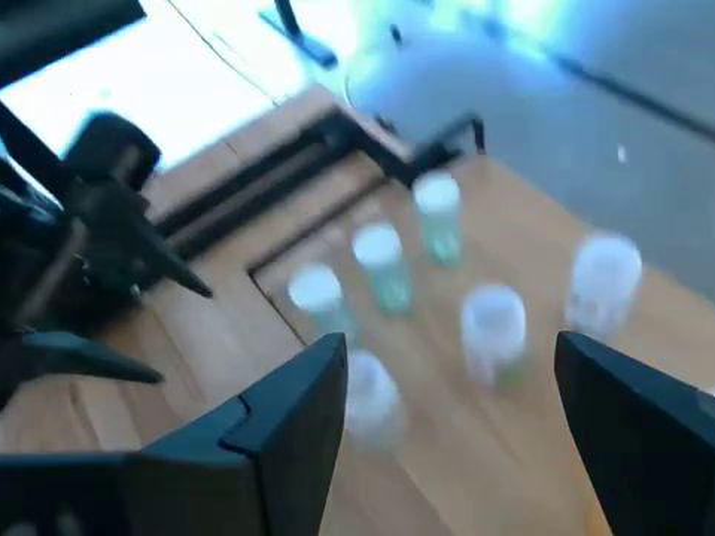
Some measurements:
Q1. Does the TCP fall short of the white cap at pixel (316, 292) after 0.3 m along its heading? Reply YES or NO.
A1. NO

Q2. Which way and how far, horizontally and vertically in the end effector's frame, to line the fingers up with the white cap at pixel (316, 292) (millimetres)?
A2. Aligning the claw with the white cap at pixel (316, 292) in the tool frame takes 62 mm left and 46 mm down.

